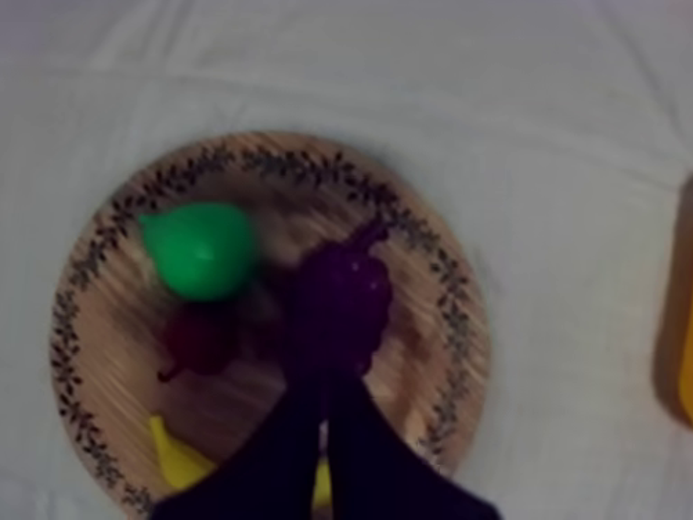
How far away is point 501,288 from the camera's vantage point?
36.0cm

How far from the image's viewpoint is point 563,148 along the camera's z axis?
14.57 inches

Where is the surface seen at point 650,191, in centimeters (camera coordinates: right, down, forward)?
(23.8, -5.4, 37.1)

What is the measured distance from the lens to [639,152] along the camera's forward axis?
1.223ft

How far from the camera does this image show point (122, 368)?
0.346 metres

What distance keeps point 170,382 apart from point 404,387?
0.518ft

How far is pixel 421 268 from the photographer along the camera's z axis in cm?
35.1

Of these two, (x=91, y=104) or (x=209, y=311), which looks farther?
(x=91, y=104)

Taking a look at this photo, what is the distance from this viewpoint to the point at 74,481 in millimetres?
340

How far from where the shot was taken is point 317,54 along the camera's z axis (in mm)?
369

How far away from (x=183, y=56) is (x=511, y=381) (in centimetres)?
33.4

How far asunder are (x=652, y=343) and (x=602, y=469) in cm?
10.3

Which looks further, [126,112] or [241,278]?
[126,112]

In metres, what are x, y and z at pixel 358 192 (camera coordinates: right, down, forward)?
(0.008, -0.044, 0.354)

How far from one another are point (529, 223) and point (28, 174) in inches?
14.77

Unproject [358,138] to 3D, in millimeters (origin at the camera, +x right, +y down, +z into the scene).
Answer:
(9, -84, 365)

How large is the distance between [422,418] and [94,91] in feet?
1.105

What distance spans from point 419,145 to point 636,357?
0.228m

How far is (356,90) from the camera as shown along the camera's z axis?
36.8cm

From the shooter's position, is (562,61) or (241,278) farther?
(562,61)

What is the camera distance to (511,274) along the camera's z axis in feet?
1.186
